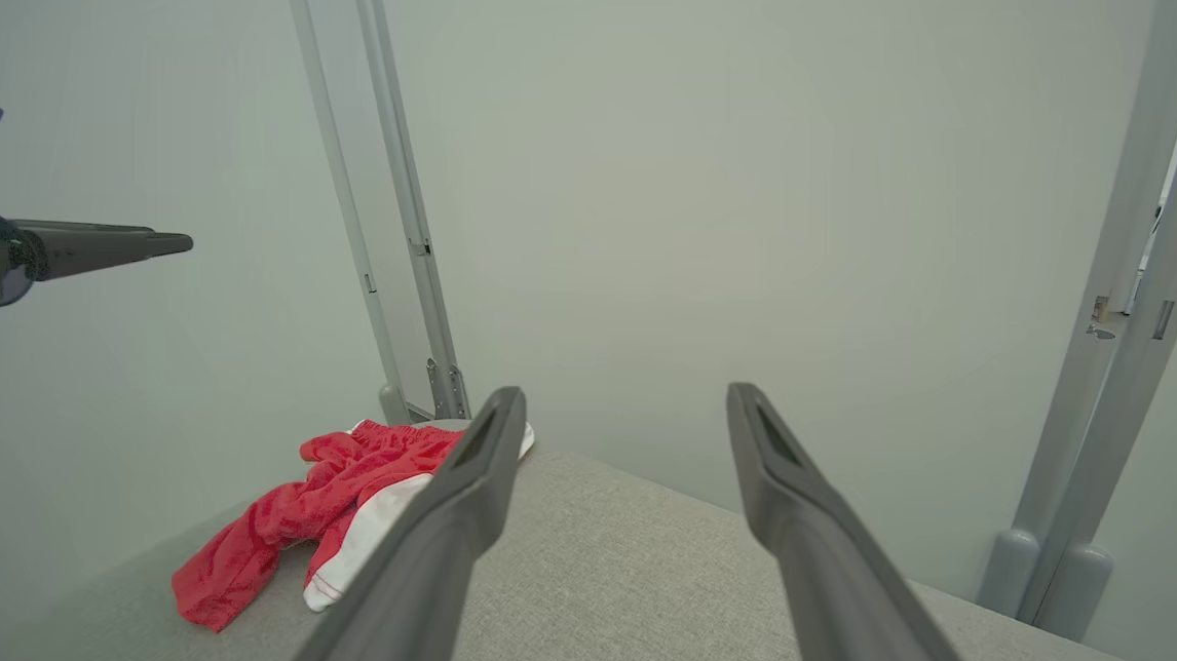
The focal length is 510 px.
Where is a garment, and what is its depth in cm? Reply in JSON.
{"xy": [372, 457], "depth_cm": 44.5}
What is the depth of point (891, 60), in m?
0.463
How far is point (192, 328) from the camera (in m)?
0.695
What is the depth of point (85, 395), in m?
0.604
